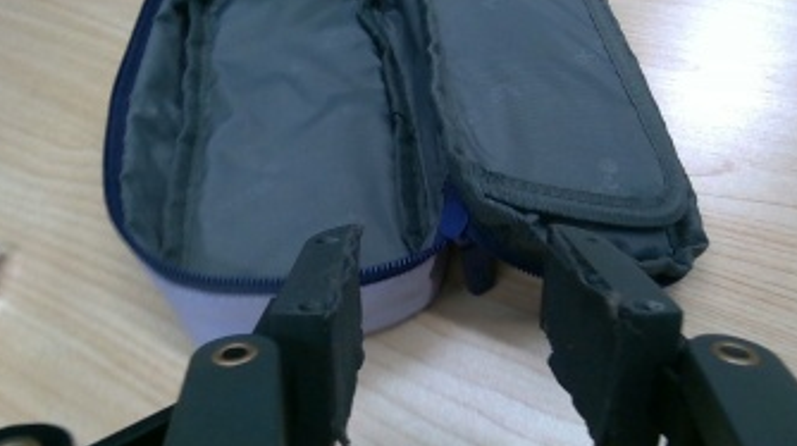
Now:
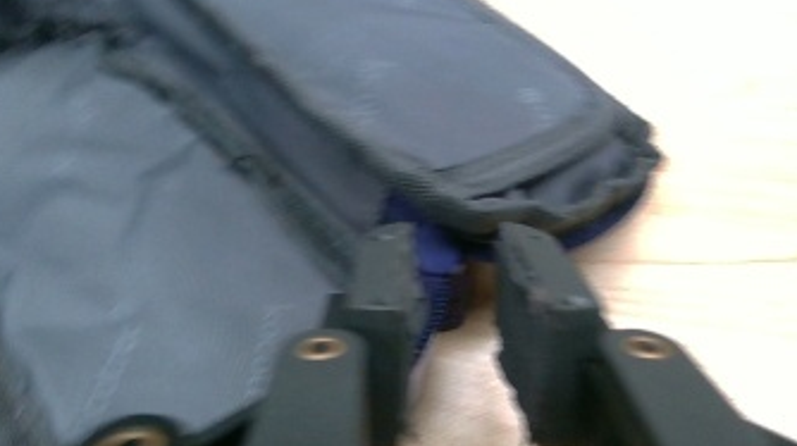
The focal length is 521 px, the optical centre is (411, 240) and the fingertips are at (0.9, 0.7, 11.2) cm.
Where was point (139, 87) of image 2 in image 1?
[370, 40]
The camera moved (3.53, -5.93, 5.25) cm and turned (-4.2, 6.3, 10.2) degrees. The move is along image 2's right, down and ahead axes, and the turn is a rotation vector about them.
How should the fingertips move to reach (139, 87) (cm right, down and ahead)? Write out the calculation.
Match in image 1: (370, 40)
Lens distortion: small
With the camera's turn undone = (370, 40) rotated by (4.2, -6.3, -10.2) degrees = (269, 7)
Disparity in x = 269 - 139 = 130 px
Pixels from centre = 269 - 411 = -142 px
Depth = (focal length · move right - pixels from centre · move ahead) / disparity = (521 · 3.53 - (-142) · 5.25) / 130 = (1839.13 - (-745.5)) / 130 = 2584.63 / 130 = 19.9 cm
Right of the camera = (x - centre x) · depth / focal length = (139 - 411) · 19.9 / 521 = -10.4 cm
Down from the camera = (y - centre y) · depth / focal length = (87 - 240) · 19.9 / 521 = -5.8 cm
From the fingertips = (right, down, depth) - fingertips = (-10.4, -5.8, 19.9) - (0.9, 0.7, 11.2) = (-11.3, -6.5, 8.7) cm
Between the fingers? no
